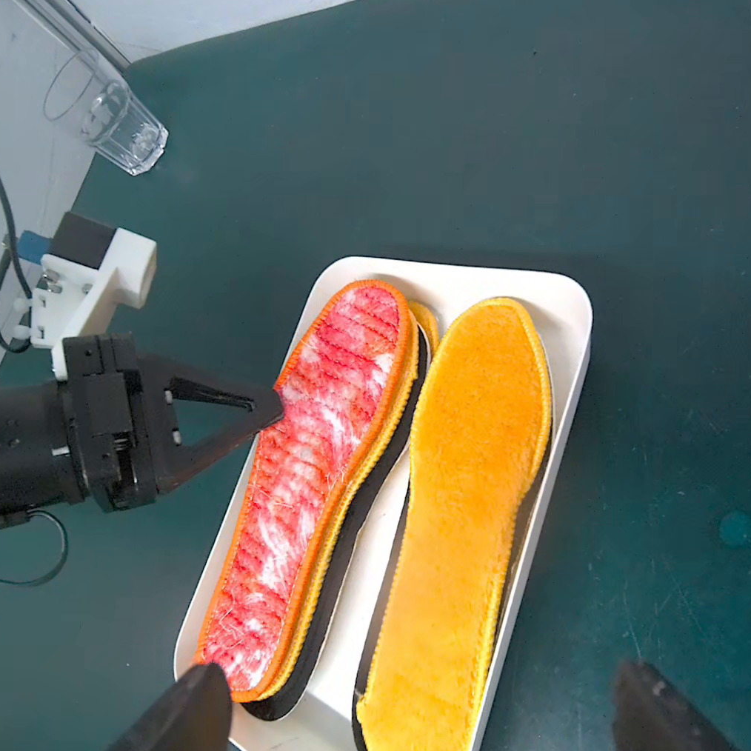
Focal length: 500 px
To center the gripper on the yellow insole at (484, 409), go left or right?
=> Right
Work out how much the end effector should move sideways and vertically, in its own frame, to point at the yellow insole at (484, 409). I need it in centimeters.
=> Right 4.3 centimeters, down 2.9 centimeters
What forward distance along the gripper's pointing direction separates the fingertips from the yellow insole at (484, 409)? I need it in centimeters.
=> About 18.3 centimeters
